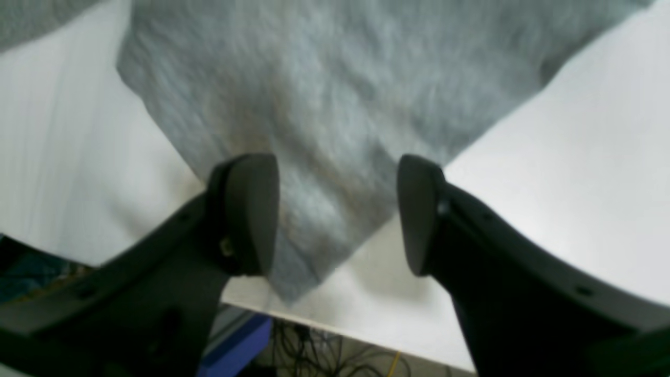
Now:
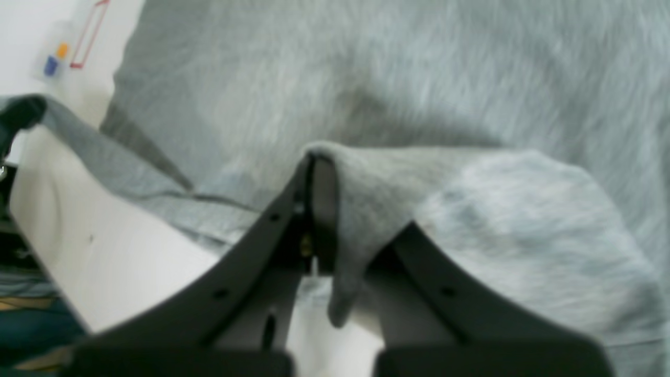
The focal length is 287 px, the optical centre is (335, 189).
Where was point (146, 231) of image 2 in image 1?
out of view
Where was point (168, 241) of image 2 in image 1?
out of view
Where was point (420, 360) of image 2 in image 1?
on the gripper
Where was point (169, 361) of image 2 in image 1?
on the gripper
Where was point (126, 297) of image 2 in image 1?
out of view
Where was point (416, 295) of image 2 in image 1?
on the gripper
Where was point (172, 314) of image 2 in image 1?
on the gripper
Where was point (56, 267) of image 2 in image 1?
out of view
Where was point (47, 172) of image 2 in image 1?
out of view
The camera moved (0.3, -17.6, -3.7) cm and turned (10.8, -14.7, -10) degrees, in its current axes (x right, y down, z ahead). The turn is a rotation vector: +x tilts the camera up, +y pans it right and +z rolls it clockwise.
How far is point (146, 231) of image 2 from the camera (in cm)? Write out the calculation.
In image 1: out of view, so can't triangulate
Estimated depth ~ 34.8 cm
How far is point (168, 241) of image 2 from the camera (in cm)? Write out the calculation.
In image 1: out of view, so can't triangulate
Estimated depth ~ 32.6 cm
